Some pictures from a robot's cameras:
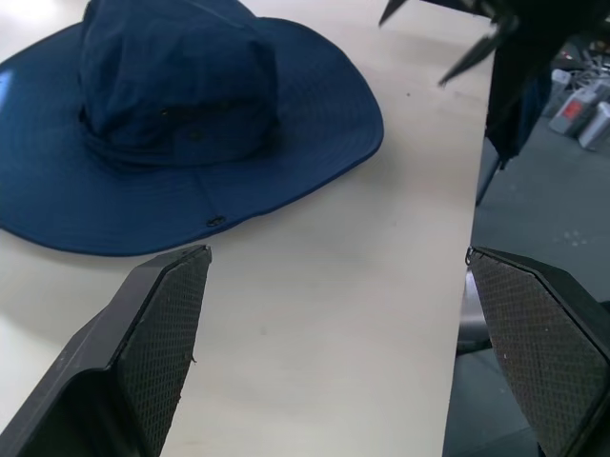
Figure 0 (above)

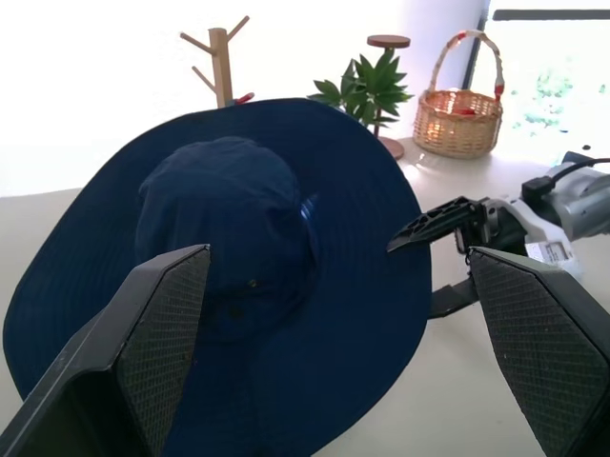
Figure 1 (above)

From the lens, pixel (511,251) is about 11.6 inches away.
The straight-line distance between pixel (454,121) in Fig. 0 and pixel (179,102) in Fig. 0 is 9.9 inches.
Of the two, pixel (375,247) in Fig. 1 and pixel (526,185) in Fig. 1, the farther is pixel (526,185) in Fig. 1.
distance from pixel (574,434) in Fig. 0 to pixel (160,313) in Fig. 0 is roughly 3.0 inches
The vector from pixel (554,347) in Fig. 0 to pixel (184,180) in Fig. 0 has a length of 8.3 inches.
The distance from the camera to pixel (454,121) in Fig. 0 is 13.7 inches.
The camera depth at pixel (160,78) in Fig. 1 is 29.0 inches.
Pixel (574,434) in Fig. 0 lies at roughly 2.5 inches from the camera.
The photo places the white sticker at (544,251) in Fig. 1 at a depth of 10.5 inches.
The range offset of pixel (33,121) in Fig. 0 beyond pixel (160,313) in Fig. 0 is 7.1 inches.
